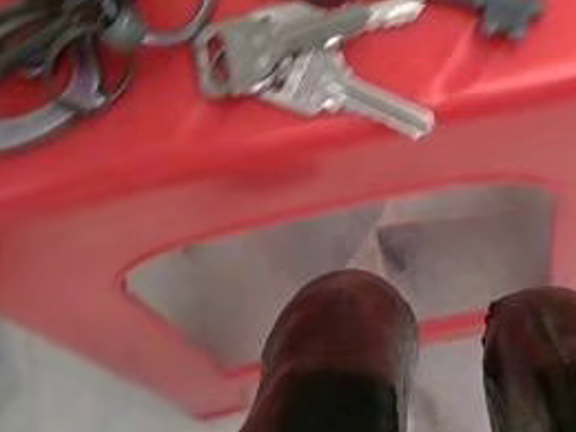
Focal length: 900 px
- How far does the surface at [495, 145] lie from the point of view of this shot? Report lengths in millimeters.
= 244
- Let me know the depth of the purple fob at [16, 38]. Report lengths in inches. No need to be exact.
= 10
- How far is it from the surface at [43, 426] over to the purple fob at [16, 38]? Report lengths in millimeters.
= 507
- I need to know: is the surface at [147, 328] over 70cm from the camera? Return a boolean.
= false
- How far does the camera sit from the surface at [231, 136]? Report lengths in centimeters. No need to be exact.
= 24
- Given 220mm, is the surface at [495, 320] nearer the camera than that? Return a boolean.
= true
